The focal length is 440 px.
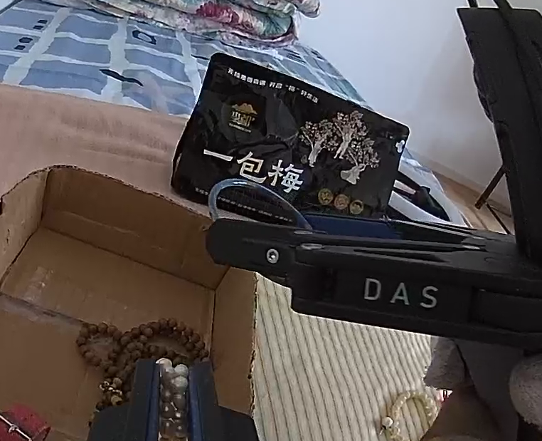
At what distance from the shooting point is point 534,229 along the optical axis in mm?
117

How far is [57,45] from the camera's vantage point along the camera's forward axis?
0.69 meters

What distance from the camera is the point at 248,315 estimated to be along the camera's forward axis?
0.873 ft

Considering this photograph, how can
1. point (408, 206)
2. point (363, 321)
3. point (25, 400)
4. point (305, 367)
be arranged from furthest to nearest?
point (408, 206), point (305, 367), point (25, 400), point (363, 321)

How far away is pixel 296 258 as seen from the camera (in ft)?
0.40

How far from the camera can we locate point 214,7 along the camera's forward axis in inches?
41.56

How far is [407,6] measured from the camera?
1.63m

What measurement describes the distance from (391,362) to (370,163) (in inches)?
8.30

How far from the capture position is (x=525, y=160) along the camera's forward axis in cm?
11.6

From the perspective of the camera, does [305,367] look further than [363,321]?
Yes

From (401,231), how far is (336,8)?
5.349 feet

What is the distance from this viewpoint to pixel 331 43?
66.00 inches

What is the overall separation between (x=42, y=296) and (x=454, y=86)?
6.792 ft

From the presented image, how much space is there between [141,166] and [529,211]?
1.338ft

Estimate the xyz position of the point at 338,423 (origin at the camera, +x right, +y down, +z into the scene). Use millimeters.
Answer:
(56, 148, 302)

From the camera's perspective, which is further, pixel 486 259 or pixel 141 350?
pixel 141 350

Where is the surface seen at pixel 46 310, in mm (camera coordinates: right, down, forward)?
(-145, 58, 255)

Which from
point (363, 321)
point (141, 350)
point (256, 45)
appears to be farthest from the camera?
point (256, 45)

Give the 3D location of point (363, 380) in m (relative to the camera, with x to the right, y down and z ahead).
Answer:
(0.083, 0.131, 0.350)

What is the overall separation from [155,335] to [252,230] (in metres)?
0.15

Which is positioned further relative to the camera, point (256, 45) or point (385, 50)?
point (385, 50)

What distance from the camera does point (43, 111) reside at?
17.95 inches

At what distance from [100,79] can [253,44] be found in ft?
2.11
